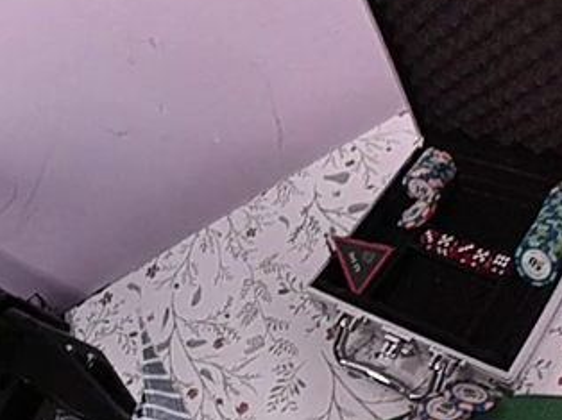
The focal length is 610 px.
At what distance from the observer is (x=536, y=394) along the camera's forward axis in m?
0.418

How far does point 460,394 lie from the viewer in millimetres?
423

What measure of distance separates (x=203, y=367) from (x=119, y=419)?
14.19 inches

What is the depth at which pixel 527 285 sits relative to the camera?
477mm

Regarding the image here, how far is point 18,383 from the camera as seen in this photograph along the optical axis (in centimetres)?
21.6

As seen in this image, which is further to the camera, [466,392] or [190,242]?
[190,242]

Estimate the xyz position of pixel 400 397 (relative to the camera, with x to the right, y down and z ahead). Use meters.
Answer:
(0.096, 0.146, 0.459)

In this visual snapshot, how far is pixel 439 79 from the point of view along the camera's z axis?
1.794ft

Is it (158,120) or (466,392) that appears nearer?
(466,392)

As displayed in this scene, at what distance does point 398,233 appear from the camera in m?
0.564

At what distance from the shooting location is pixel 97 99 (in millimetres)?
649

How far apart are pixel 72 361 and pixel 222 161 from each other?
557 millimetres

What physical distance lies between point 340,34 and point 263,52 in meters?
0.099

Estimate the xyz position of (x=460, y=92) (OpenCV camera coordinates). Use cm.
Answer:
(16.6, -11.1, 54.3)

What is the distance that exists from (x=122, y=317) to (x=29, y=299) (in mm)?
180

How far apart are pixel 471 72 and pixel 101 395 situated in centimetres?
43.1

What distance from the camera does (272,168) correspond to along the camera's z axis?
2.563ft

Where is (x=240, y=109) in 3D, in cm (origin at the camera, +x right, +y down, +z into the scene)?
(-4.7, -12.0, 72.3)

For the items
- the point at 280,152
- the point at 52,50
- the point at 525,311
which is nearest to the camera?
the point at 525,311

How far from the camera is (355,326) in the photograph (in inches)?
20.03

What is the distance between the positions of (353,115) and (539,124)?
1.027ft

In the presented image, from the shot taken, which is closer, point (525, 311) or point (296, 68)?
point (525, 311)

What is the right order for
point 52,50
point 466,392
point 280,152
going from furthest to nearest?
1. point 280,152
2. point 52,50
3. point 466,392
